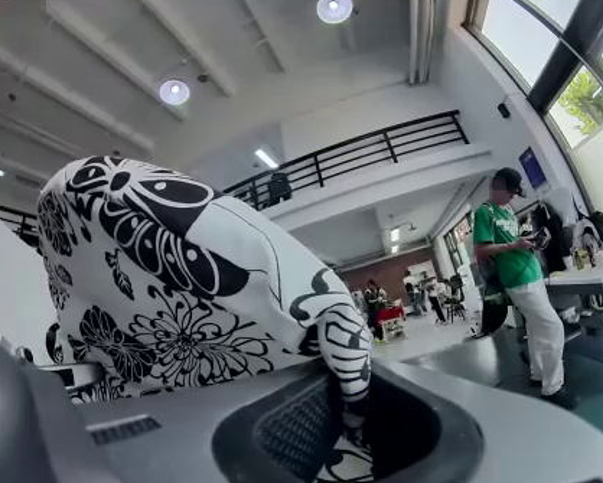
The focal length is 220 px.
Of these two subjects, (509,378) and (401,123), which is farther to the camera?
(401,123)

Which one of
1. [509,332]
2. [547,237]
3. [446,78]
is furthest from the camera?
[446,78]

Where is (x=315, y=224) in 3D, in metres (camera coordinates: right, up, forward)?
(0.209, 0.274, 3.455)

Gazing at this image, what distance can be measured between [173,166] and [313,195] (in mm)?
4566

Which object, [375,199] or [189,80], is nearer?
[375,199]

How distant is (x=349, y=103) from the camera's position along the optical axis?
13.023 feet

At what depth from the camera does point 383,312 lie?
16.559 ft

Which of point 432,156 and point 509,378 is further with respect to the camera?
point 432,156

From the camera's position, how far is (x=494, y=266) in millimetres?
1167

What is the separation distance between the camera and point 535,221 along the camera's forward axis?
58.47 inches

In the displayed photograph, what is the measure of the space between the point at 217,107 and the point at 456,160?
5.626 metres

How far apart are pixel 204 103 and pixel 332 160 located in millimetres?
4197

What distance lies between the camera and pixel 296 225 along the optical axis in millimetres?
3488

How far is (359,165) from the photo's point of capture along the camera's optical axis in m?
3.539

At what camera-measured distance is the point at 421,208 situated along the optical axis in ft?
14.811

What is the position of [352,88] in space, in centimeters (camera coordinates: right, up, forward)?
(91.4, 321.8, 397.6)

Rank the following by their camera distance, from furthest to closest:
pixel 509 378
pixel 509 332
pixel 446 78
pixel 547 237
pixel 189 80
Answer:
pixel 189 80, pixel 446 78, pixel 509 332, pixel 509 378, pixel 547 237

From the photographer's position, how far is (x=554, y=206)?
4.158 feet

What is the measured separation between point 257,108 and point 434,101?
384.9 cm

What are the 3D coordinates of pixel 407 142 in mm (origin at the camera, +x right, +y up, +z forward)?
(1744, 1762, 3273)

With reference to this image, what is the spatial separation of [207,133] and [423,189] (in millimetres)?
5268

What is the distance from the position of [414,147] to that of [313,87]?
268.6 centimetres

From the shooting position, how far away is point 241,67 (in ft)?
14.522
